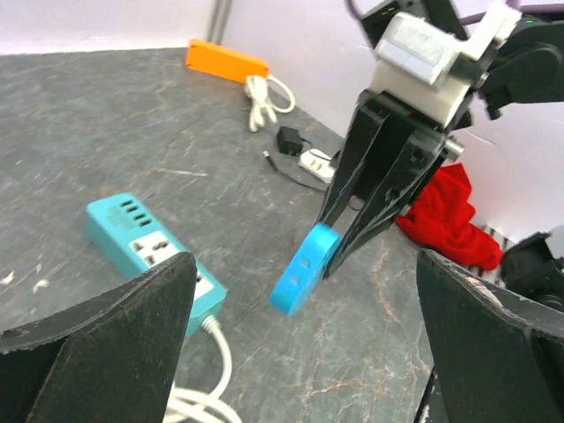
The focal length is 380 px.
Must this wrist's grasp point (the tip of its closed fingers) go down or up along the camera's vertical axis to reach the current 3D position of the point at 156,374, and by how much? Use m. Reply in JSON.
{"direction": "down", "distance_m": 0.028}

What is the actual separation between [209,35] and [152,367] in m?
0.910

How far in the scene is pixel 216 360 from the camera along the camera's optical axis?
1.112 ft

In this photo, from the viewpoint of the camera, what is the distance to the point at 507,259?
0.429 meters

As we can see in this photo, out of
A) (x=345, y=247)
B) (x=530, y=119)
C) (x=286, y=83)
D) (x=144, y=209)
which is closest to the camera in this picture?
(x=345, y=247)

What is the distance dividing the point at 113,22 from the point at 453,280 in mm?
769

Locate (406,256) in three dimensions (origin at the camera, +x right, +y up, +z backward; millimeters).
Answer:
(184, -67, -549)

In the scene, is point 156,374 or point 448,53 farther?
point 448,53

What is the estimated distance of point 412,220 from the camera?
59.2 centimetres

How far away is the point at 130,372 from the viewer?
9.6 cm

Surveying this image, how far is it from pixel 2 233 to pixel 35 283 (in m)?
0.064

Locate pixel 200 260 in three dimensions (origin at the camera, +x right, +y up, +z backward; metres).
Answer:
(-0.086, -0.052, -0.415)

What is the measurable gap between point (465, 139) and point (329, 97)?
0.941ft

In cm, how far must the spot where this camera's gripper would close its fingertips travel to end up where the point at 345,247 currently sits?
12.8

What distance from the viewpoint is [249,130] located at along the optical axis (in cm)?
65.3

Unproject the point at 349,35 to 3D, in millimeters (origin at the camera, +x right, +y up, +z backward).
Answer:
(131, 340, -729)

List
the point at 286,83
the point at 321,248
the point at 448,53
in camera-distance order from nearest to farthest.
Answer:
1. the point at 448,53
2. the point at 321,248
3. the point at 286,83

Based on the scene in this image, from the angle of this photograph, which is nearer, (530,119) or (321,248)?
(321,248)

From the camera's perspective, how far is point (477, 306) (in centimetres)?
9.3

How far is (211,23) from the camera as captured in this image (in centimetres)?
87.4

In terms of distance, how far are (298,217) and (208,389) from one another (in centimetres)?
26.5

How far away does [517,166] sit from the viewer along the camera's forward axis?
650mm

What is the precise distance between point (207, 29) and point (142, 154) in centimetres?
50.6

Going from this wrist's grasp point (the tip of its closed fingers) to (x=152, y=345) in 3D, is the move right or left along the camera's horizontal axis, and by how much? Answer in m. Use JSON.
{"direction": "left", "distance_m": 0.045}

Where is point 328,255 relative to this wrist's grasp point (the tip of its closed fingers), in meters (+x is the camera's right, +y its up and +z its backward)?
(0.022, -0.010, -0.105)

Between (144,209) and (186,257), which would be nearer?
(186,257)

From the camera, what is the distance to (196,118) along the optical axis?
62.1 cm
